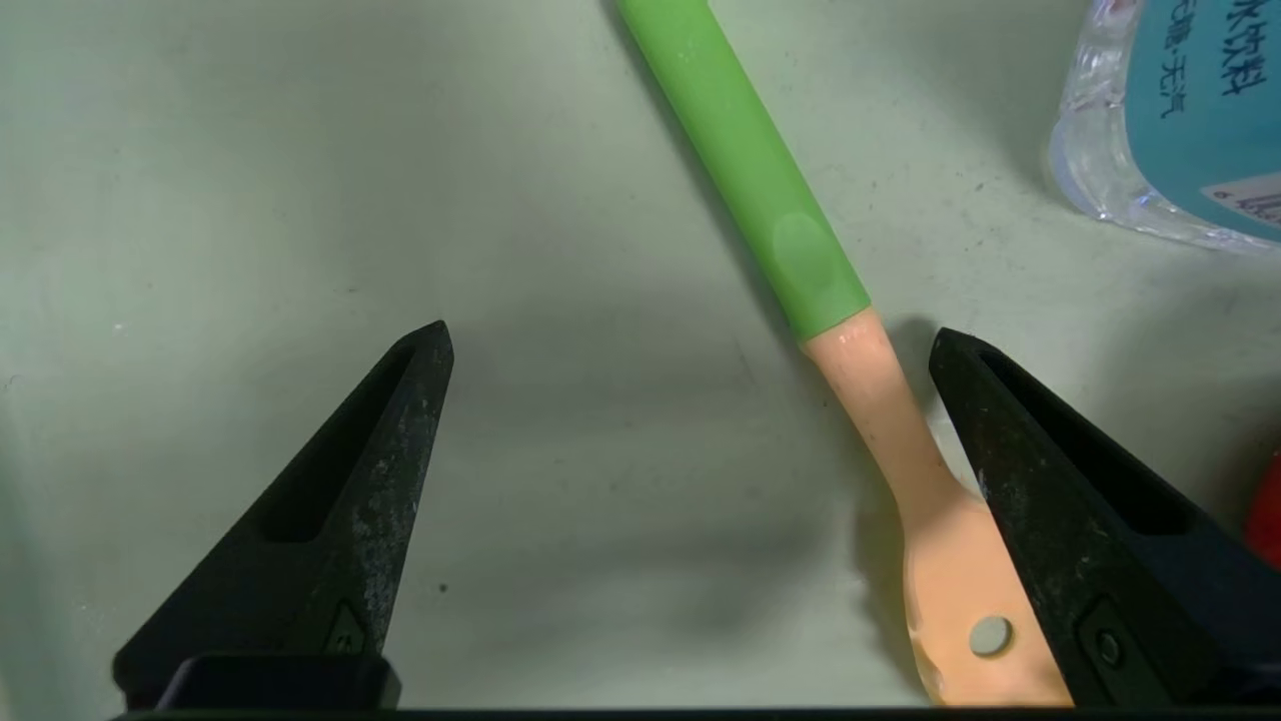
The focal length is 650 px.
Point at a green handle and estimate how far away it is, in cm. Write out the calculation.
Location: (758, 178)
Edge pixels: (710, 172), (779, 135)
Span in pixels = sqrt((779 - 710)^2 + (172 - 135)^2) = 78 px
True span: about 1.4 cm
Depth = focal length * true span / span in pixels = 650 * 1.4 / 78 = 11.7 cm
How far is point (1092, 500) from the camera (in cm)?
7.9
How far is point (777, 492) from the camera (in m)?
0.13
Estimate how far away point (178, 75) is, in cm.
12.8
